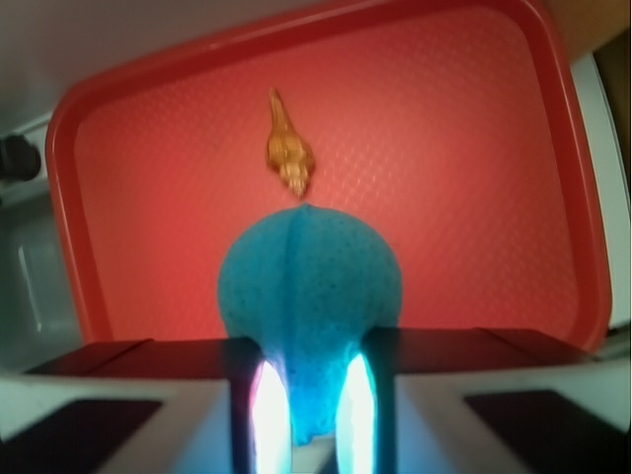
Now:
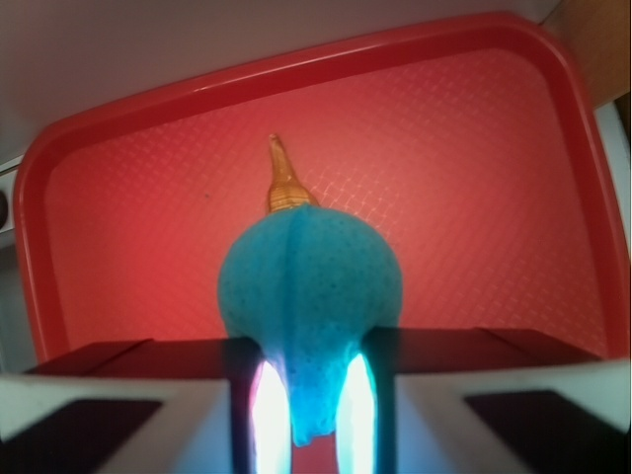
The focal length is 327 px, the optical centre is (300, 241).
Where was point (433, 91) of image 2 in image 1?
[418, 47]
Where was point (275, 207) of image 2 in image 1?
[272, 154]
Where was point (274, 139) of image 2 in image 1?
[273, 93]
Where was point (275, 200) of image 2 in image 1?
[273, 146]
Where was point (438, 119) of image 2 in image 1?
[423, 73]
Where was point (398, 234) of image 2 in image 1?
[383, 178]
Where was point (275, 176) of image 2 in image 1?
[273, 126]
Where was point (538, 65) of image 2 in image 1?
[520, 22]
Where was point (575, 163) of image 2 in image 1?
[550, 114]
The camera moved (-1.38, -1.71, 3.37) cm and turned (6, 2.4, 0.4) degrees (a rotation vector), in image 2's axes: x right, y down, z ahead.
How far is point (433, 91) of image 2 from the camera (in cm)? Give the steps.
Same point in image 1: (418, 47)
Lens distortion: too large to triangulate
Depth ≈ 21.8 cm
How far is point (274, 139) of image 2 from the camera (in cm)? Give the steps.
Same point in image 1: (273, 93)
Lens distortion: small
Corrected for the turn = (273, 93) rotated by (-6, -2.4, -0.4) degrees = (260, 132)
Parallax in x = 260 − 274 = -14 px
Pixels from centre = 260 − 300 = -40 px
Depth = (focal length × move right − pixels from centre × move ahead) / parallax = (327 × (-1.38) − (-40) × 3.37) / (-14) = (-451.26 − (-134.8)) / (-14) = -316.46 / (-14) = 22.6 cm
